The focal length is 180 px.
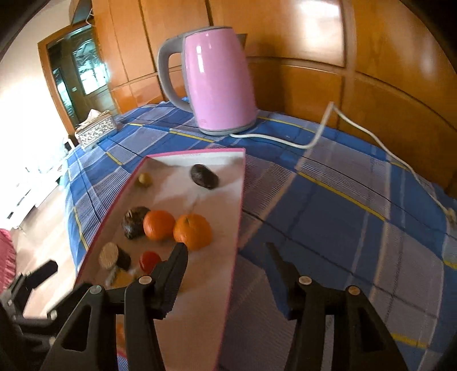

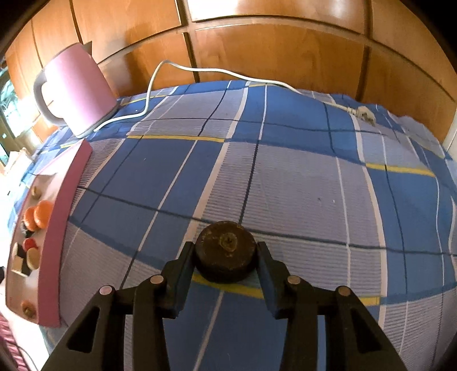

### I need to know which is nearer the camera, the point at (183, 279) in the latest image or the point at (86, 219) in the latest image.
point at (183, 279) in the latest image

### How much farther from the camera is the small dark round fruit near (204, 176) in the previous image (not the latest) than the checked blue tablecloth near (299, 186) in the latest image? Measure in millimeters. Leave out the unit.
90

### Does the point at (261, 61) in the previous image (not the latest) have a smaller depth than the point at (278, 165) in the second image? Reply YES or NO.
NO

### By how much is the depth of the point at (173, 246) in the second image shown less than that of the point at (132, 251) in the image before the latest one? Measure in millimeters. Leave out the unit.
64

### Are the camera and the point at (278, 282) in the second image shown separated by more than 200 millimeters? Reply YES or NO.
NO

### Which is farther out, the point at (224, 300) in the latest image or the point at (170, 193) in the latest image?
point at (170, 193) in the latest image

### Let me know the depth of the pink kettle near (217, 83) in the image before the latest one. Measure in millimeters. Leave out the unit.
285

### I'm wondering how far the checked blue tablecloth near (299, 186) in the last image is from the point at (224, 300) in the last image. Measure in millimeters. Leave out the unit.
120

